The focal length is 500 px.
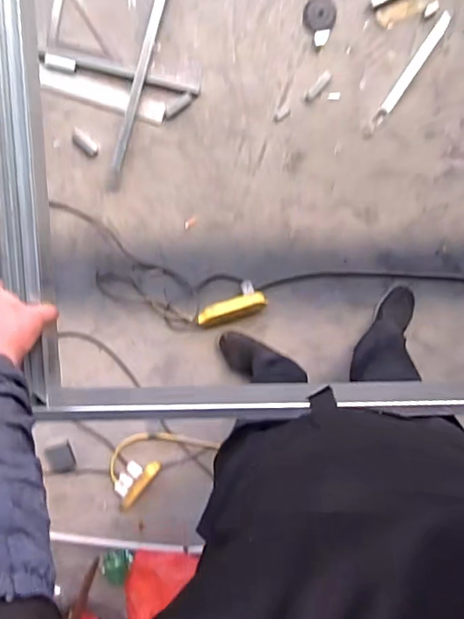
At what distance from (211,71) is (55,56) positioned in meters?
0.408

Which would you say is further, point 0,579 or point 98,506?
point 98,506

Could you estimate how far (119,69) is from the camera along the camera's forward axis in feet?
4.358

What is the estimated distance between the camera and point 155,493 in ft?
4.862

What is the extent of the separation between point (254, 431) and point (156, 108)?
3.211 ft

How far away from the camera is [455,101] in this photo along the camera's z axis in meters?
1.357

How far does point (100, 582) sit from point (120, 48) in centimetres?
149.7

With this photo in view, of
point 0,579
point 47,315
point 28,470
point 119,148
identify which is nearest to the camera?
point 0,579

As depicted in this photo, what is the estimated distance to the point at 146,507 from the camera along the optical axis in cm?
147.9

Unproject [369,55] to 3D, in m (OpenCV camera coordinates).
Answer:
(0.371, -0.684, 1.340)

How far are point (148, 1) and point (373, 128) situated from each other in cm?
67.6

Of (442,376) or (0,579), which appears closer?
(0,579)

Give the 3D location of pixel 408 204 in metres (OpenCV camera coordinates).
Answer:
(0.493, -0.294, 1.392)

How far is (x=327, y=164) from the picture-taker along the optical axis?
1.377 metres

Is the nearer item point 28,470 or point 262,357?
point 28,470

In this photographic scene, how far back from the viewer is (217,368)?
1405 mm

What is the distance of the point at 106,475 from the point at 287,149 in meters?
1.072

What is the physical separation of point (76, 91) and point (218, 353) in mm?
795

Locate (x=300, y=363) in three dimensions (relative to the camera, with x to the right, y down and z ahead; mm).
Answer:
(191, 151, 1391)

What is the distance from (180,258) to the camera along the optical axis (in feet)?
4.572

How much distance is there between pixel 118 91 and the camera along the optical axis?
133.5 cm

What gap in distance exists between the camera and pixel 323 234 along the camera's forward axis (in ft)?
4.621

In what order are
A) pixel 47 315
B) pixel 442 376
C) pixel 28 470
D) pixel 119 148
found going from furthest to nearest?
1. pixel 442 376
2. pixel 119 148
3. pixel 47 315
4. pixel 28 470
